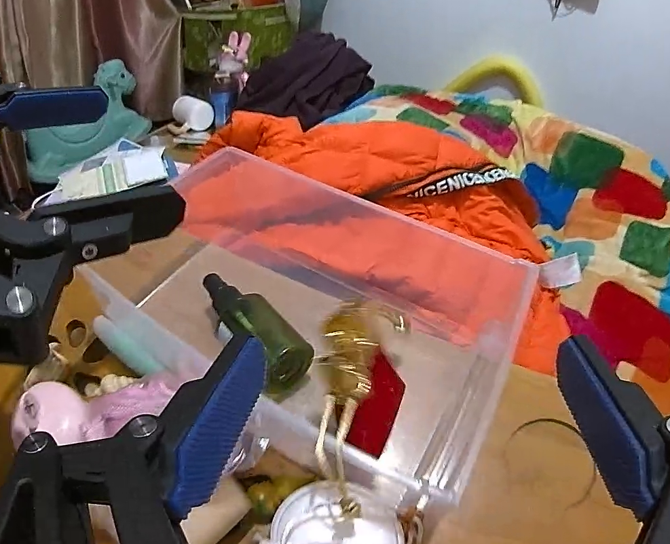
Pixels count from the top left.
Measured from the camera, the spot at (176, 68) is 170 centimetres away.
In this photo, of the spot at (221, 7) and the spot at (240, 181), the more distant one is the spot at (221, 7).
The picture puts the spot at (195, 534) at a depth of 16 centimetres.
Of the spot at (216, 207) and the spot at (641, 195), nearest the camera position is the spot at (216, 207).
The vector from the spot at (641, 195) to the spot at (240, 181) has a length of 72 centimetres.
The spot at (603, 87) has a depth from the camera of 129 centimetres.
